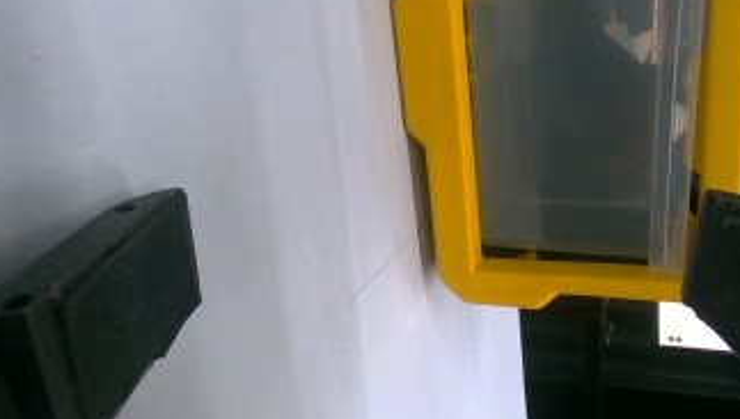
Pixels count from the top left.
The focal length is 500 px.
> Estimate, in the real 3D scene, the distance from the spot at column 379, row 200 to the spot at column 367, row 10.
Around 0.068 m.
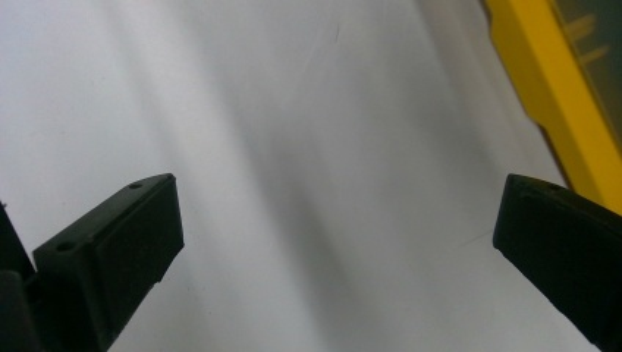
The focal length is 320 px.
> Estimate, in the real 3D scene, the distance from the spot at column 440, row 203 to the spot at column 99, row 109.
Around 0.190 m.
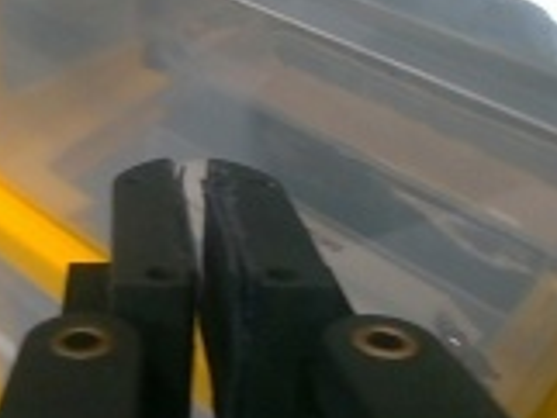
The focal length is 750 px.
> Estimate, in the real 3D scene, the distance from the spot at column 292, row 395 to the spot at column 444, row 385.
Around 0.018 m.
